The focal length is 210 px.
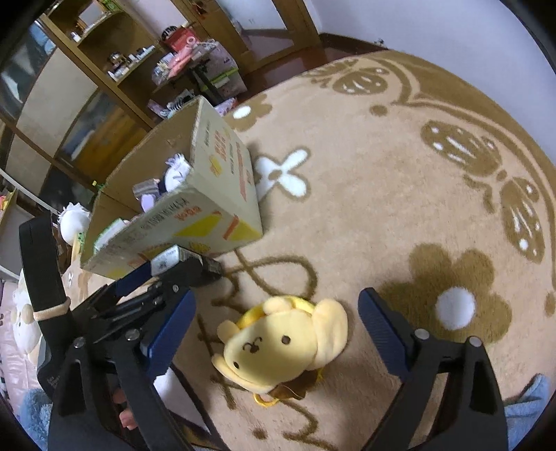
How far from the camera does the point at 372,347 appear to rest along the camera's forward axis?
0.13 m

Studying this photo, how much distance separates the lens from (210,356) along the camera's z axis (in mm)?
186

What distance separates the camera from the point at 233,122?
1.078 feet

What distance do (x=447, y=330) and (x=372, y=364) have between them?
0.211 feet

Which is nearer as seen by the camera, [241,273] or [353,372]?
[353,372]

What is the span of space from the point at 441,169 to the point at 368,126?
0.10 m

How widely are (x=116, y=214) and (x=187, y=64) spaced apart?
36.36 inches

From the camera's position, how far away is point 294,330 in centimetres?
12.8

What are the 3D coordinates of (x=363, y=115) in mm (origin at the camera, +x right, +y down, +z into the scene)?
(104, -139, 218)

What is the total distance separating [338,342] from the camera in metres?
0.13

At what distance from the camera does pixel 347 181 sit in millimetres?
194

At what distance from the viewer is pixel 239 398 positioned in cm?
15.6

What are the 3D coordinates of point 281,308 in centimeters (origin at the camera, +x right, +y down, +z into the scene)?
(0.3, 5.5, 14.2)

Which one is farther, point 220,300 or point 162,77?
point 162,77

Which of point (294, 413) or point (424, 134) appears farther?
point (424, 134)

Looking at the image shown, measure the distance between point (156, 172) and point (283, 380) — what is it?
0.30 meters

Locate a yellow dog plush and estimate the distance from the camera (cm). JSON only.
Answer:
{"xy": [281, 347], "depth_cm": 12.5}

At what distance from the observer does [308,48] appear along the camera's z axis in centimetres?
138.4
